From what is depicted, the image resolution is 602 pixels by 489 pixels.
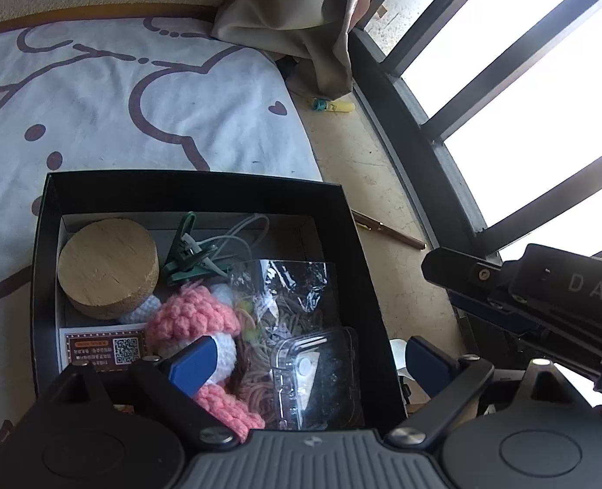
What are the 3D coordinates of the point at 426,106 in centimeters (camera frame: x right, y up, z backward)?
(16.4, 18.7, -38.4)

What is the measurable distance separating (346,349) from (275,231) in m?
0.107

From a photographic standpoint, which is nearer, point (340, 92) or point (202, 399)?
point (202, 399)

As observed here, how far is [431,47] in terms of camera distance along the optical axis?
0.348m

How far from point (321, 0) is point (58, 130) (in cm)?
32.5

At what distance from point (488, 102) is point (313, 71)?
0.881 ft

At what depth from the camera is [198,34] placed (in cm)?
35.1

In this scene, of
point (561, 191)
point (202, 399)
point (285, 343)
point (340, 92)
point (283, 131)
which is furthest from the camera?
point (340, 92)

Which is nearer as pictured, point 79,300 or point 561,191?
point 79,300

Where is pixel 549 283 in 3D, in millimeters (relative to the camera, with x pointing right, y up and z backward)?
(74, -10, -76)

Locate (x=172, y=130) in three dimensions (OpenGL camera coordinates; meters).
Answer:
(-0.115, 0.103, -0.265)

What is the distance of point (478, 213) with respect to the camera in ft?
1.088

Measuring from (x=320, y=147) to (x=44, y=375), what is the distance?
1.318 feet

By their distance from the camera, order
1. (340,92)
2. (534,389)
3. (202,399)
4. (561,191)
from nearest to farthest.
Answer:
(534,389) < (202,399) < (561,191) < (340,92)

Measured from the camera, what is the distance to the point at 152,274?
0.179 m

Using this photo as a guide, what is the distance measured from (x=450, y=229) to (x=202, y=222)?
25.8 cm

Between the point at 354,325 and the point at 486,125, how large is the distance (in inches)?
10.92

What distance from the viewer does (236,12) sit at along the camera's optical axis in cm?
34.2

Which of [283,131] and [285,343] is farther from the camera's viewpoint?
[283,131]

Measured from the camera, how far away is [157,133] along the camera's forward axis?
0.257 metres

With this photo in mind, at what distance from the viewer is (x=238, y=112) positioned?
313 mm

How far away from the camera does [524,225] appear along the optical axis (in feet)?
0.864

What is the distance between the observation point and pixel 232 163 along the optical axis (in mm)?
279
